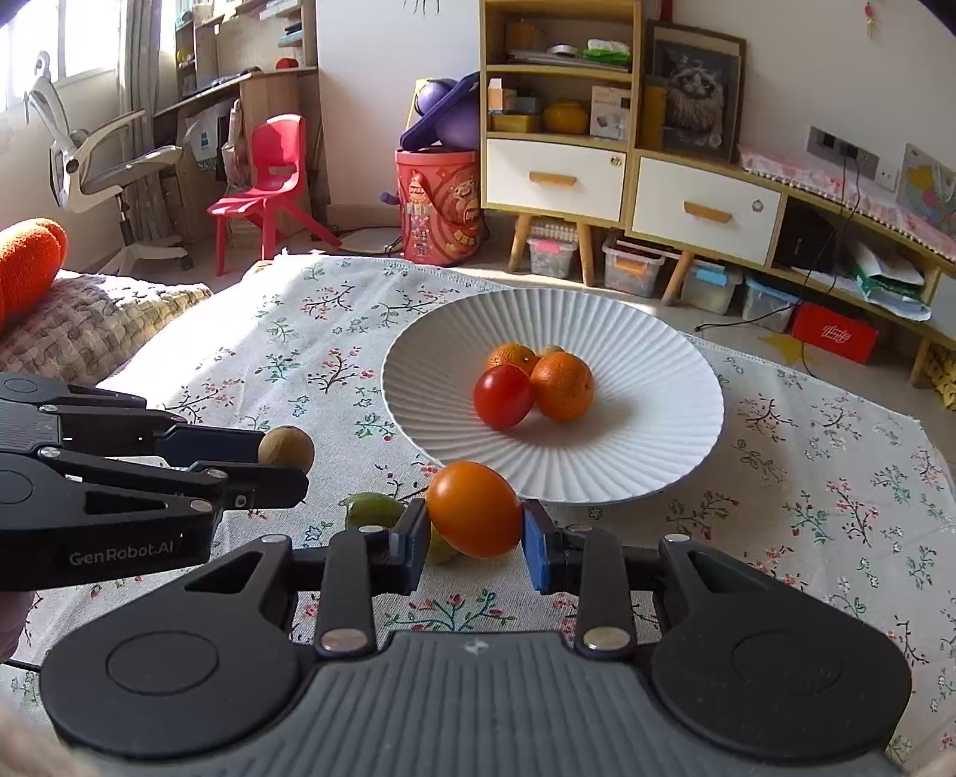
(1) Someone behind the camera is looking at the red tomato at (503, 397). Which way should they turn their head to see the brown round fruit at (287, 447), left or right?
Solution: Left.
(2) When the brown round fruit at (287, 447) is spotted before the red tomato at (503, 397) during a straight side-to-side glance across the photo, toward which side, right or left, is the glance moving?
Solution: Right.
